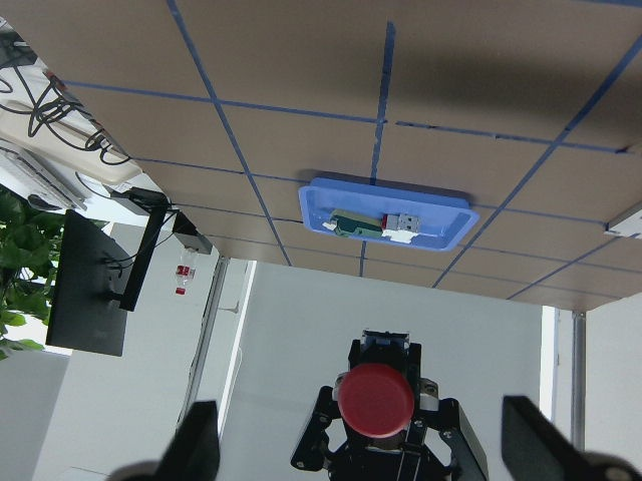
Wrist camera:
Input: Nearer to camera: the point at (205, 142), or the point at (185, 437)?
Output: the point at (185, 437)
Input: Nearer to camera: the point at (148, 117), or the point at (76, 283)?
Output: the point at (148, 117)
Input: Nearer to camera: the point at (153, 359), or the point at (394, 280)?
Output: the point at (394, 280)
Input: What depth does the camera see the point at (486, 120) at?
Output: 23.9 inches
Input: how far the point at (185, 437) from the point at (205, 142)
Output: 29.0 inches
